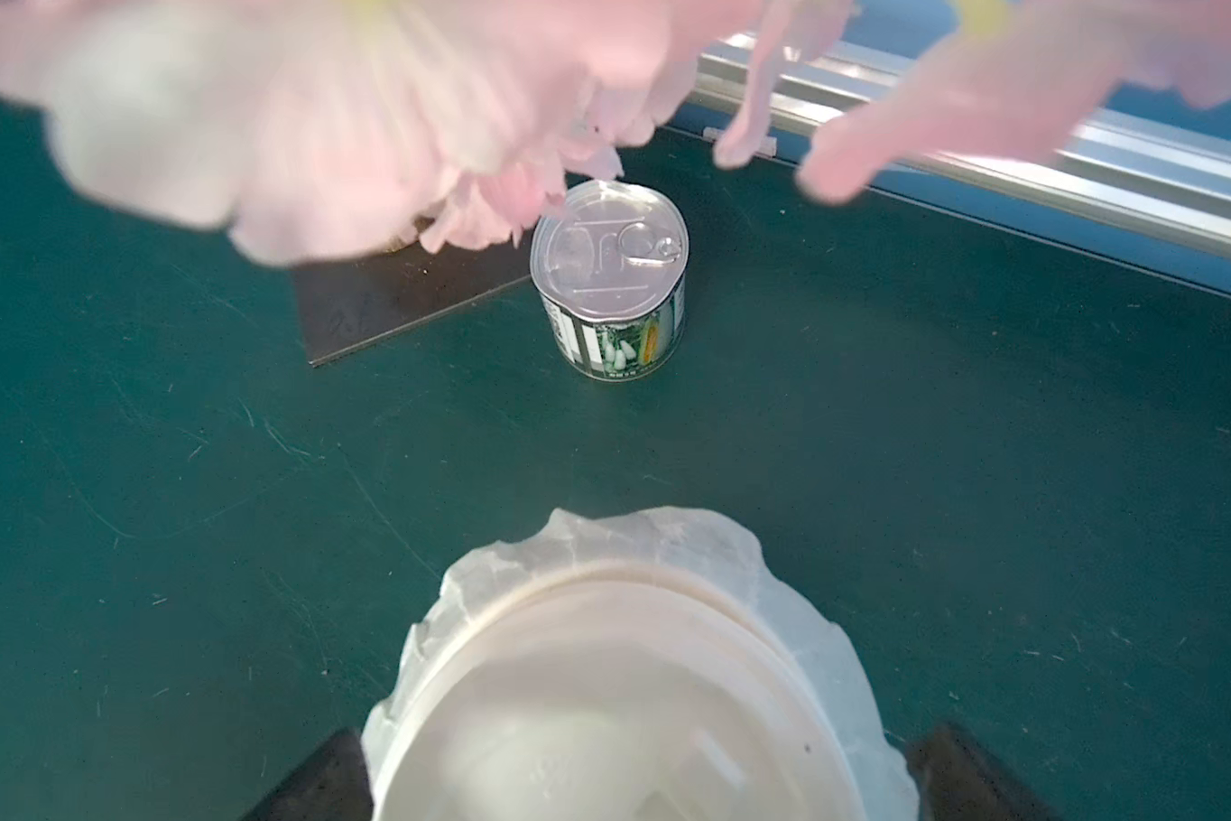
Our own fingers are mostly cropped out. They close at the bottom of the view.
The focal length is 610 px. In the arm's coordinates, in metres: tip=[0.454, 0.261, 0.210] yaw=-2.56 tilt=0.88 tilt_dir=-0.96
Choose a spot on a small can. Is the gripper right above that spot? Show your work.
Small can: at (609, 253)
Where the gripper would land: (649, 747)
Gap right in the image ≈ -0.018 m
Gap up in the image ≈ 0.208 m
Image right, in the arm's axes = (cos(yaw), sin(yaw)) = (cos(-2.56), sin(-2.56)) = (-0.836, -0.549)
Image up, in the arm's axes = (-sin(yaw), cos(yaw)) = (0.549, -0.836)
Move = gap right × image right + gap up × image up = -0.018 × (-0.836, -0.549) + 0.208 × (0.549, -0.836) = (0.129, -0.164) m
New position = tip + move = (0.454, 0.261) + (0.129, -0.164) = (0.583, 0.097) m
Distance to move = √(0.129² + (-0.164)²) = 0.209 m
Lined up (within 0.02 m)? 0.209 ≥ 0.02, so no
